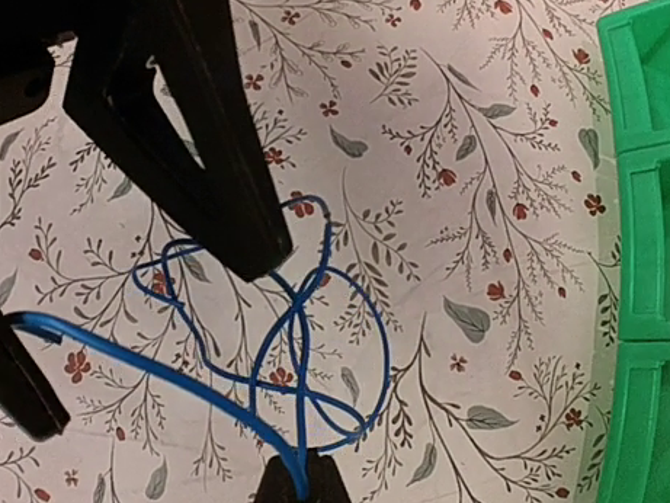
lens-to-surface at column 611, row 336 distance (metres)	0.29
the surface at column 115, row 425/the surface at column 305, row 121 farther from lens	surface at column 305, row 121
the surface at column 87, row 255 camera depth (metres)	0.28
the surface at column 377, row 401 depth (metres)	0.27
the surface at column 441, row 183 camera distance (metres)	0.31
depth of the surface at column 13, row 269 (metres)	0.27
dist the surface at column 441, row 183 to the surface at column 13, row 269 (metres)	0.28
